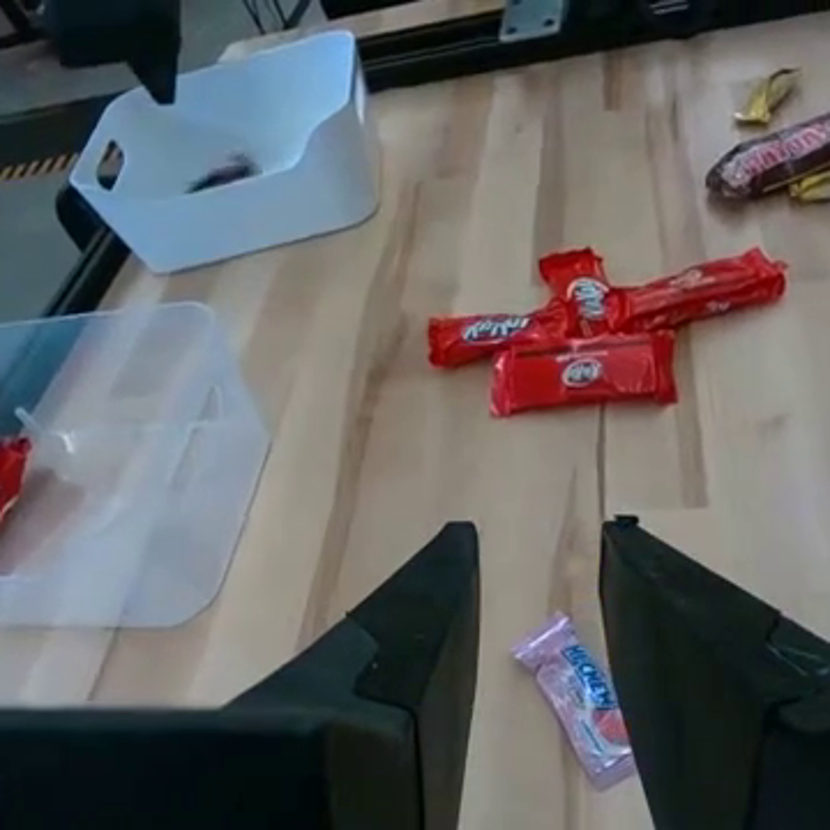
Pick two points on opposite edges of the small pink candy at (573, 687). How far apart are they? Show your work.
Real span: about 5.9 cm
Edge pixels: (539, 632), (627, 776)
Apparent span = sqrt((627 - 539)^2 + (776 - 632)^2) = 169 px
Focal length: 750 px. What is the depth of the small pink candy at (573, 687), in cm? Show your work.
Depth = focal length * real span / apparent span = 750 * 5.9 / 169 = 26.2 cm
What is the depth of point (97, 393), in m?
0.466
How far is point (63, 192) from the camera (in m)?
0.577
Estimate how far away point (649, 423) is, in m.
0.351
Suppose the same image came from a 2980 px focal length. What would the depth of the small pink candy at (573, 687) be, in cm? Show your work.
Depth = focal length * real span / apparent span = 2980 * 5.9 / 169 = 104.0 cm
